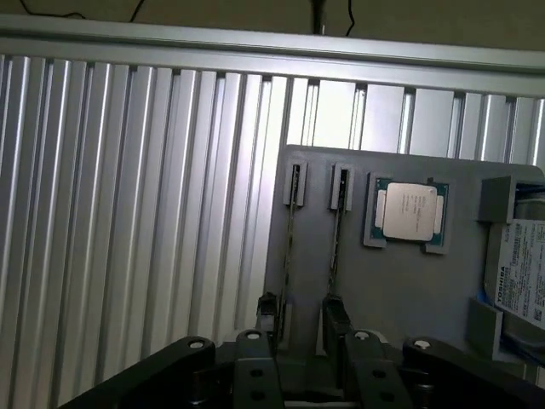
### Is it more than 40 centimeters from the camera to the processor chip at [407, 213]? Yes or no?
No.

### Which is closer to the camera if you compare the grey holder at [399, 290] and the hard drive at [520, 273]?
The hard drive.

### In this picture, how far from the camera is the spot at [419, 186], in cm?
25.0 centimeters.

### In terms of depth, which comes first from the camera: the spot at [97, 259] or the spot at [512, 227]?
The spot at [512, 227].

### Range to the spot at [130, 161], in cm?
29.0 centimeters.

